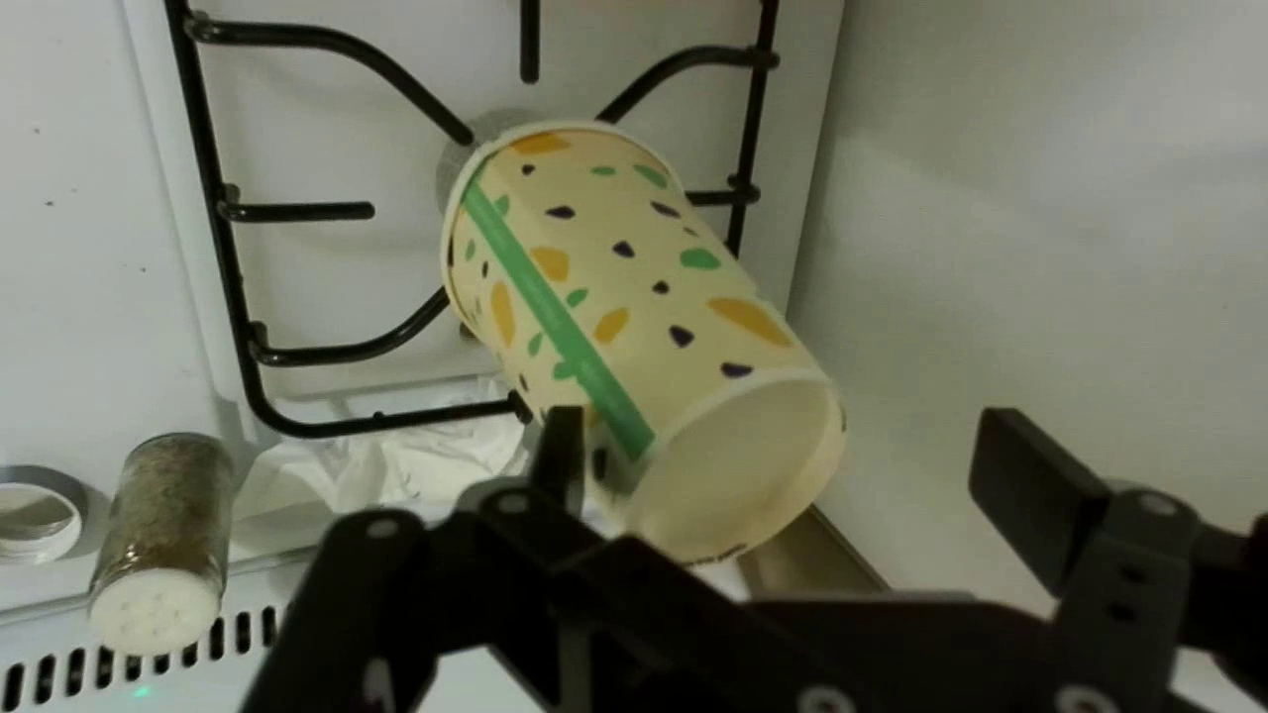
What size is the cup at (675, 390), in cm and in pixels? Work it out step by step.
Actual span: about 13.6 cm
Opposite edges: (489, 143), (779, 529)
Apparent span = sqrt((779 - 489)^2 + (529 - 143)^2) = 483 px
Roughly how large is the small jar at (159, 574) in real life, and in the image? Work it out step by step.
Actual span: about 9.5 cm
Opposite edges: (141, 655), (192, 434)
Apparent span = sqrt((192 - 141)^2 + (655 - 434)^2) = 227 px
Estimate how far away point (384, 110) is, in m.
0.290
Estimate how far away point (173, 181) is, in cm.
27.6
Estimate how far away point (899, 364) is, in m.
0.365
